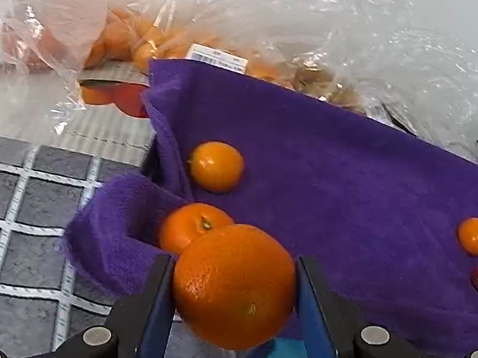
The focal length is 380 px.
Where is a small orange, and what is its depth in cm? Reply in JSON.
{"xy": [215, 163], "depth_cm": 23.2}
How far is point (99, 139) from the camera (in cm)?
26.0
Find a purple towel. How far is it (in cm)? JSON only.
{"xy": [347, 190], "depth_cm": 29.2}
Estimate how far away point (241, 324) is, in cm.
9.9
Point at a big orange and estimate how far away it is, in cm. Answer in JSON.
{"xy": [235, 275], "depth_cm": 9.9}
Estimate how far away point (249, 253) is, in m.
0.10
